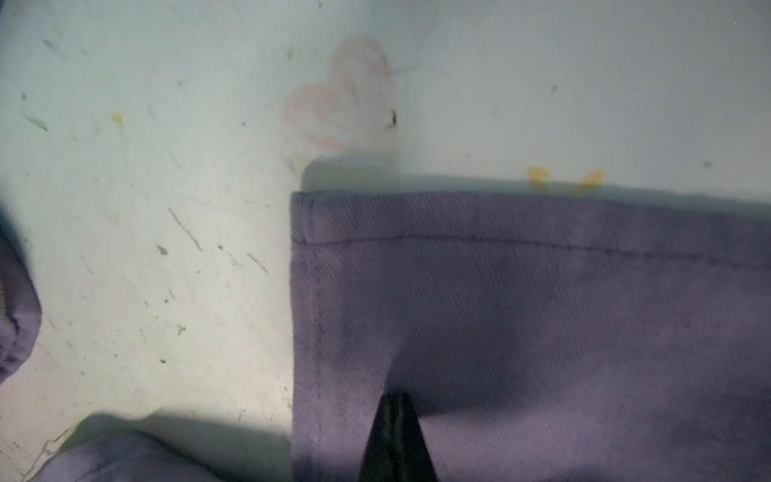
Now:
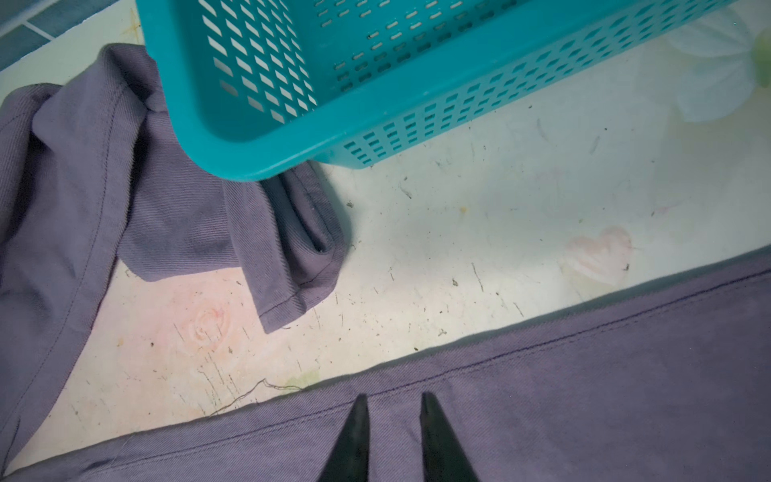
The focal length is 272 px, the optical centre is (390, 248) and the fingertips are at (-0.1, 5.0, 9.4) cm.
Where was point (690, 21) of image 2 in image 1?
out of view
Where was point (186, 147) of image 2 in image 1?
out of view
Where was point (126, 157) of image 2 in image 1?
out of view
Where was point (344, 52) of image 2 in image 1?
out of view
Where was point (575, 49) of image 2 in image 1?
out of view
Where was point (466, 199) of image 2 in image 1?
[114, 94]
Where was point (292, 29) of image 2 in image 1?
out of view
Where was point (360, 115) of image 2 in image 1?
out of view
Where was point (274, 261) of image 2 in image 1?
out of view
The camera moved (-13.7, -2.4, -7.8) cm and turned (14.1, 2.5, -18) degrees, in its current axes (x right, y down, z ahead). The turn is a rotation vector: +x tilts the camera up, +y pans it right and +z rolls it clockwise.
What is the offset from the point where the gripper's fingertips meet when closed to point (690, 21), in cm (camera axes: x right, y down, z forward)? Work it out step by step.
In image 1: out of view, so can't triangulate
Depth by eye ≈ 16.2 cm
Right of the camera ≈ 17.9 cm
Down from the camera ≈ -12.8 cm
Offset = (right, down, depth) - fingertips = (17.9, -12.8, 16.2) - (-0.1, 5.0, 9.4) = (18.0, -17.8, 6.8) cm
Is that point where the fingertips would close? no
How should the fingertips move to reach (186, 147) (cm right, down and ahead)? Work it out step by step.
In image 1: out of view, so can't triangulate
Depth by eye ≈ 10.1 cm
Right of the camera ≈ -7.6 cm
Down from the camera ≈ -3.6 cm
Offset = (right, down, depth) - fingertips = (-7.6, -3.6, 10.1) - (-0.1, 5.0, 9.4) = (-7.5, -8.6, 0.7) cm
Is that point where the fingertips would close? no
